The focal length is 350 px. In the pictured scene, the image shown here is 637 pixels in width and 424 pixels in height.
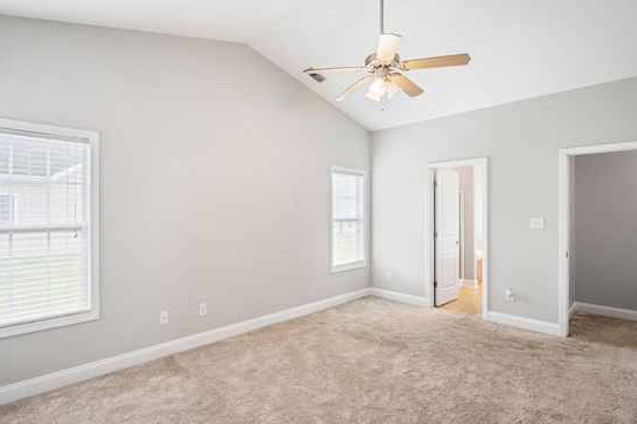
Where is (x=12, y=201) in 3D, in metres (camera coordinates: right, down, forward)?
(-2.33, -0.08, 2.58)

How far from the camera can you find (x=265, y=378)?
2999 mm

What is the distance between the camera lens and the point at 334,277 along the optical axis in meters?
5.21

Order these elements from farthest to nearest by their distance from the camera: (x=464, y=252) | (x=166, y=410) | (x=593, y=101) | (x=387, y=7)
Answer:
(x=464, y=252) → (x=593, y=101) → (x=387, y=7) → (x=166, y=410)

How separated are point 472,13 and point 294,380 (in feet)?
11.7

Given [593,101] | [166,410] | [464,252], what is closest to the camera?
[166,410]

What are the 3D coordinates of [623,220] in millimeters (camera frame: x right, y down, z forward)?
(4052, 115, 4758)

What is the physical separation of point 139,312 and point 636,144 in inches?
202

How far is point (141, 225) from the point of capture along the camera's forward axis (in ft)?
10.6

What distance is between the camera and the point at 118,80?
3.09m

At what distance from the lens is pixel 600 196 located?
494cm

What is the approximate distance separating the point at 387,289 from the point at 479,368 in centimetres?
247

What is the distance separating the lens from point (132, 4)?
8.80 ft

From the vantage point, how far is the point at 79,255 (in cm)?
291

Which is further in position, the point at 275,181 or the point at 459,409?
the point at 275,181

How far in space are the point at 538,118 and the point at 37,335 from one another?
5428 mm

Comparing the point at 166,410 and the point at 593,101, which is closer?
the point at 166,410

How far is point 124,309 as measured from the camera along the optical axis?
10.3 feet

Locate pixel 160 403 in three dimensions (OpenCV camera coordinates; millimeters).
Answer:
(-1185, 1443, 2590)

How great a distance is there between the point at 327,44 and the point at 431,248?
3.15m

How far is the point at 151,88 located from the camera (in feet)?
10.8

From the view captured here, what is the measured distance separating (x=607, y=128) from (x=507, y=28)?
64.0 inches

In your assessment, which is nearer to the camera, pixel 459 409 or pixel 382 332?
pixel 459 409
